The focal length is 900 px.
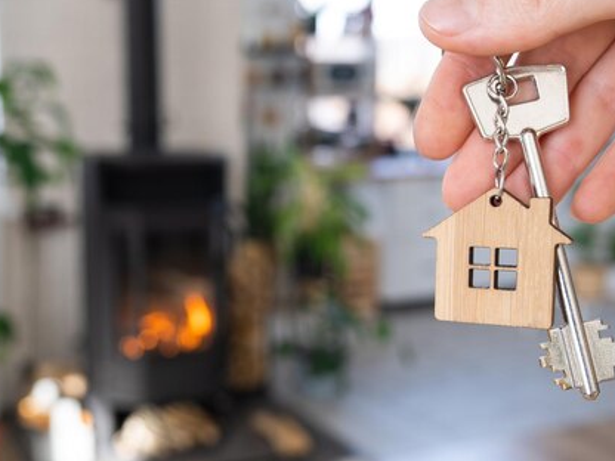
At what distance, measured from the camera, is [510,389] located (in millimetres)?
3956

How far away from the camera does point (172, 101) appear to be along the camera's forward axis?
3.91 meters

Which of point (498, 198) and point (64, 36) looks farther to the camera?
point (64, 36)

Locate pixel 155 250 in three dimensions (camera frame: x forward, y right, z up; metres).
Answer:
(3.10, -0.52, -0.07)

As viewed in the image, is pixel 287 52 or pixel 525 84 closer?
pixel 525 84

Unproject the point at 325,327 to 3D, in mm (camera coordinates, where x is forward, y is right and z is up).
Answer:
(3846, 79, -414)

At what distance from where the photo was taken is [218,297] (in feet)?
10.4

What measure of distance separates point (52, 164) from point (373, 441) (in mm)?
1687

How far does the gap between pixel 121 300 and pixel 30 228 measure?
2.45ft

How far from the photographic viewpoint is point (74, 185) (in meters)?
3.73

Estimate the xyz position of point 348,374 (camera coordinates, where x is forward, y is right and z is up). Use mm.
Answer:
(4109, 185, -658)

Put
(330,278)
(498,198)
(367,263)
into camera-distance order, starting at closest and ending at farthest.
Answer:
(498,198) → (330,278) → (367,263)

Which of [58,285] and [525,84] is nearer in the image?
[525,84]

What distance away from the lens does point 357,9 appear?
558cm

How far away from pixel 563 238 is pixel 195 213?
98.8 inches

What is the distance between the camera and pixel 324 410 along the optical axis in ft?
12.0

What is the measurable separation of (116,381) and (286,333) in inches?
66.0

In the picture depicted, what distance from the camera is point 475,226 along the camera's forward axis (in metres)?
0.66

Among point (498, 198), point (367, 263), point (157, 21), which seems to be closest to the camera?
point (498, 198)

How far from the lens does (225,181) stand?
318 cm

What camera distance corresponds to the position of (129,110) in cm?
330

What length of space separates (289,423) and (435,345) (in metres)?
1.46

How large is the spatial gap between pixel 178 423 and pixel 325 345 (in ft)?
2.79
